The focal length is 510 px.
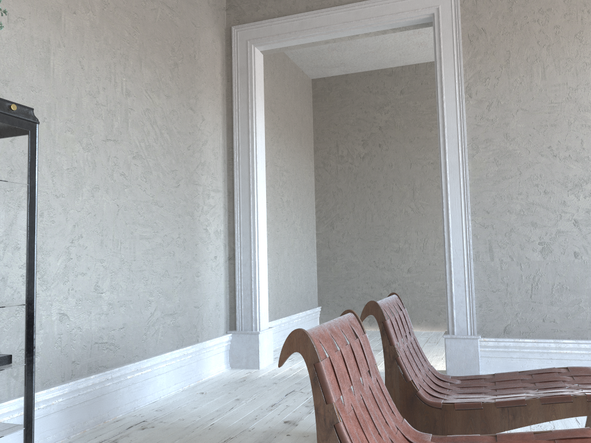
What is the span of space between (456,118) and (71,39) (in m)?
2.64

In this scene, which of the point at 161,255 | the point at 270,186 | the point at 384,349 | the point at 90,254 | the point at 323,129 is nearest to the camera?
the point at 384,349

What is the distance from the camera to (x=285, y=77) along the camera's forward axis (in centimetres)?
592

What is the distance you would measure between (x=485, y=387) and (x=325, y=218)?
14.8ft

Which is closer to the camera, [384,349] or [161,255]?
[384,349]

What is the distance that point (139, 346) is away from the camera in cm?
325

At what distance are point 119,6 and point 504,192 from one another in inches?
114

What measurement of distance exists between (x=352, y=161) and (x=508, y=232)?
10.2 ft

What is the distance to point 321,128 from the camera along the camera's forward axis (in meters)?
6.74

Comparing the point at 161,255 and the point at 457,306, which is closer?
the point at 161,255

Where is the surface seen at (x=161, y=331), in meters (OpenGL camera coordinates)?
(-1.06, -0.75, -3.48)

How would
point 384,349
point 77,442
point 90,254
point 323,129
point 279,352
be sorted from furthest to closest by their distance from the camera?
point 323,129 > point 279,352 > point 90,254 > point 77,442 > point 384,349

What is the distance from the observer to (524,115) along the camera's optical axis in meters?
3.73

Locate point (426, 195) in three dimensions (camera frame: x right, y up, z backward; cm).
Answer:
(133, 31, -625)

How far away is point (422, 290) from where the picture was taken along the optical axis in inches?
244

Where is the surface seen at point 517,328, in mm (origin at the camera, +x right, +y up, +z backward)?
(1433, -766, -3655)

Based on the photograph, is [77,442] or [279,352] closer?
[77,442]

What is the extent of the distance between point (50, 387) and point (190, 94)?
233cm

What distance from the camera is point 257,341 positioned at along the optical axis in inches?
167

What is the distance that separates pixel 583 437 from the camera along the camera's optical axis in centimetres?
146

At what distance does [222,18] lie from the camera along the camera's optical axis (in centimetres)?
454

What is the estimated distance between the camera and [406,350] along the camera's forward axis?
7.24ft

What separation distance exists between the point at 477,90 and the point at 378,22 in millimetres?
978
